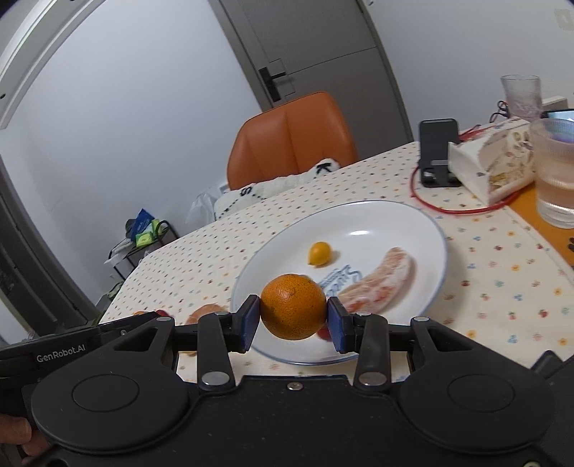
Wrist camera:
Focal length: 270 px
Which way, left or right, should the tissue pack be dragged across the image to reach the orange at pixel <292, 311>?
Left.
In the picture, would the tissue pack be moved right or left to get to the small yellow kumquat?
Left.
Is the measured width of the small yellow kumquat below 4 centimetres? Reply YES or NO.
YES.
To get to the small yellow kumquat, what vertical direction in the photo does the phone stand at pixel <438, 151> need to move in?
Down.
